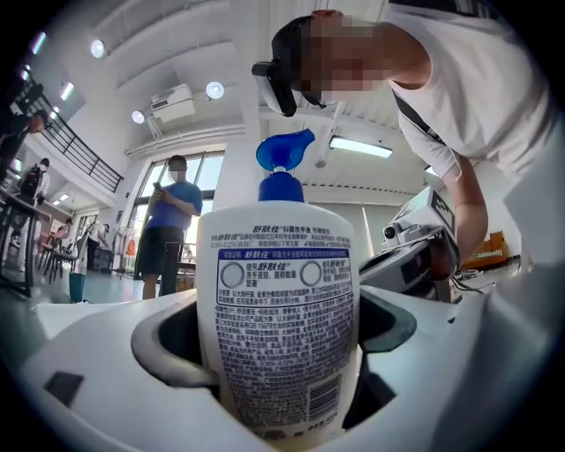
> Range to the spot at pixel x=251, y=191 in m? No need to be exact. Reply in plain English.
Close to 3.3m.
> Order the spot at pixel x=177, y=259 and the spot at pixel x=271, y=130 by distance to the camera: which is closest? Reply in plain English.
Pretty sure it's the spot at pixel x=177, y=259.
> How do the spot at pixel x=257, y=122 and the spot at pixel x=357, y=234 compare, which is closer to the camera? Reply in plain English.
The spot at pixel x=257, y=122 is closer to the camera.
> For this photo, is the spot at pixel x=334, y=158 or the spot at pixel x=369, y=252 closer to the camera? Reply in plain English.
The spot at pixel x=334, y=158 is in front.
